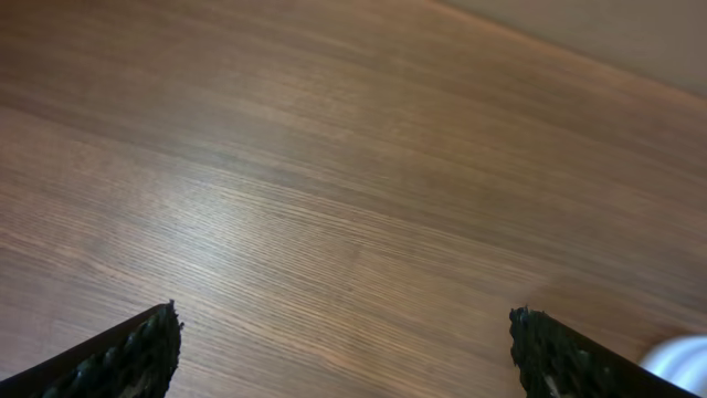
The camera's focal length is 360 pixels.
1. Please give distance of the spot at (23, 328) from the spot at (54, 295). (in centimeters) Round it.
approx. 3 cm
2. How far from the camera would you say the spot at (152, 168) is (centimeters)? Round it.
approx. 32 cm
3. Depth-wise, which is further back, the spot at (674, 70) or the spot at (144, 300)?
the spot at (674, 70)
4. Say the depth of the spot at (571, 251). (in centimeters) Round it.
approx. 32 cm
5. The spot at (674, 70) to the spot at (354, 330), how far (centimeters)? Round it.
approx. 42 cm
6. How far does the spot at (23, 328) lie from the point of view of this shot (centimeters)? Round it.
approx. 27 cm
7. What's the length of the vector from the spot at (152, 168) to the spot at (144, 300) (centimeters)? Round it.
approx. 11 cm
